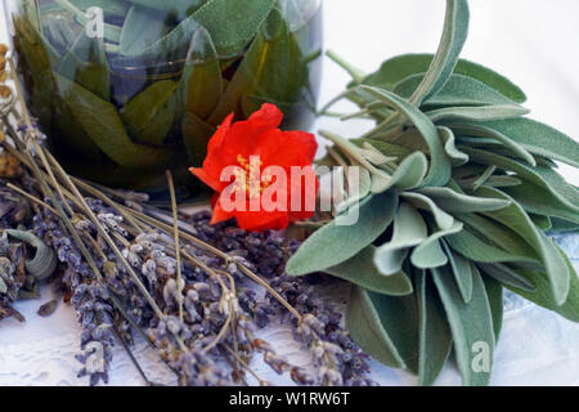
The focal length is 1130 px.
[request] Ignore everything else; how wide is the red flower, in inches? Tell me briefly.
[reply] I'd say 2.0 inches.
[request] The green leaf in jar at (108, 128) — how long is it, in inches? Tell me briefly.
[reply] 2.2 inches or so.
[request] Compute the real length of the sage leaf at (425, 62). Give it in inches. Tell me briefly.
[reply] It comes to about 2.9 inches.
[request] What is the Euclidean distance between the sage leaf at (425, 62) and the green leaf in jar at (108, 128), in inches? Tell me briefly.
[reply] It comes to 5.8 inches.
